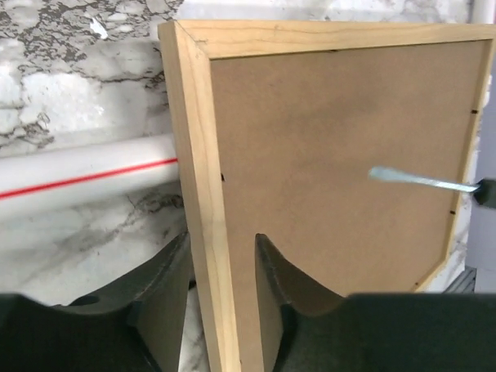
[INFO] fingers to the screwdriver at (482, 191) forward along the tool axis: 0.012 metres
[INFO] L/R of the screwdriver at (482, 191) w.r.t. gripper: right
